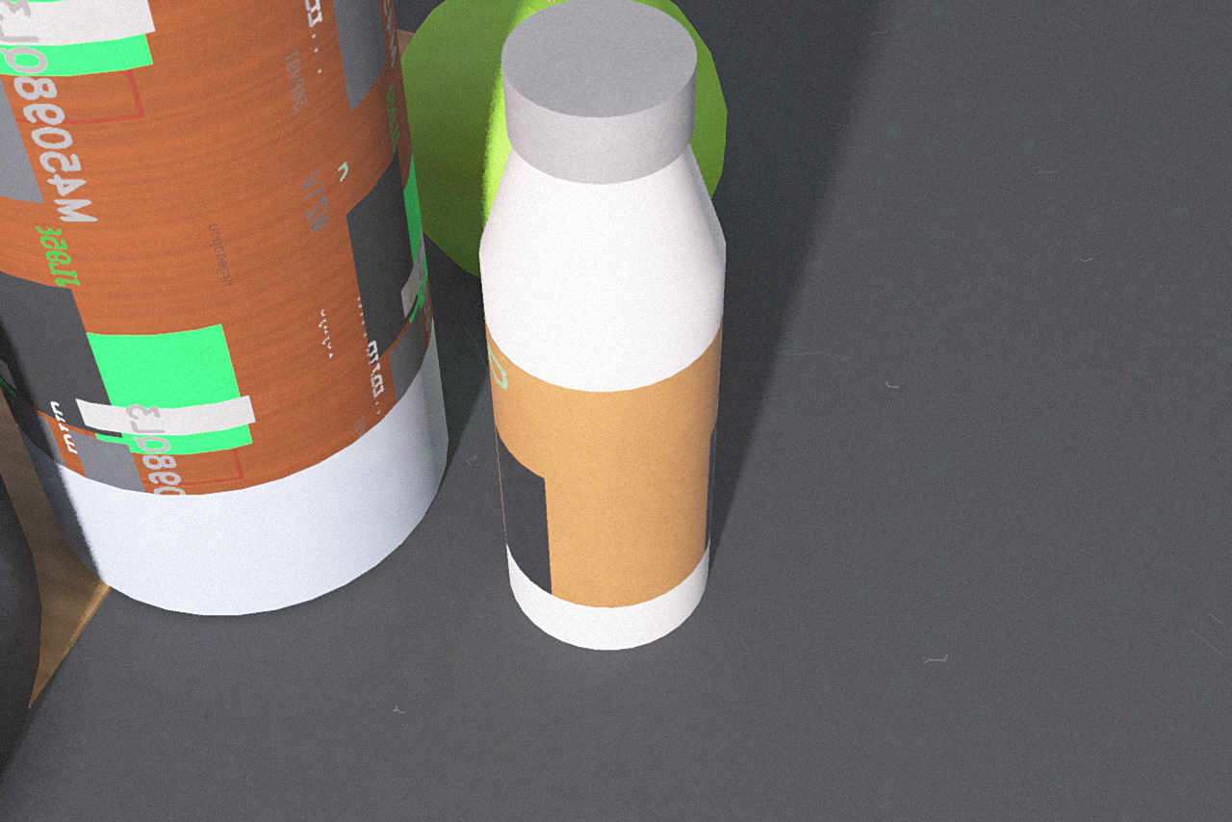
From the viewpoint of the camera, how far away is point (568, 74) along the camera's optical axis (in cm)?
25.6

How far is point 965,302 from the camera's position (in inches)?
16.14

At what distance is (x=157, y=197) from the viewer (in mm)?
265

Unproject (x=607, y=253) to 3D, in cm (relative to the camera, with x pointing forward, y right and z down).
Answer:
(26.8, -0.1, -2.5)

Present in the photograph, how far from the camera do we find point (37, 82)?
0.247m

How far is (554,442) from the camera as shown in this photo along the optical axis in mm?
299

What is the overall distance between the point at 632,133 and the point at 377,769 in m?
0.142

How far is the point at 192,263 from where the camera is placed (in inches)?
10.90

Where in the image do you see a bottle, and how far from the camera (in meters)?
(603, 324), 0.275 meters

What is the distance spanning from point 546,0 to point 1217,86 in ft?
0.668

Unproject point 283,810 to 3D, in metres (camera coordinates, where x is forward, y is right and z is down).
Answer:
(0.322, -0.063, 0.076)

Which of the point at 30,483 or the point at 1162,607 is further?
the point at 30,483

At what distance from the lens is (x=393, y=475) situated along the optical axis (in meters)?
0.346

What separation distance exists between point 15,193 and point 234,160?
34mm

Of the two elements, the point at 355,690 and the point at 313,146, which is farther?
the point at 355,690

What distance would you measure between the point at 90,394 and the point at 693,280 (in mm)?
110

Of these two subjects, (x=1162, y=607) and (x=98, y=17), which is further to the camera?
(x=1162, y=607)

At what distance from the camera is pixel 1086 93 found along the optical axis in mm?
462
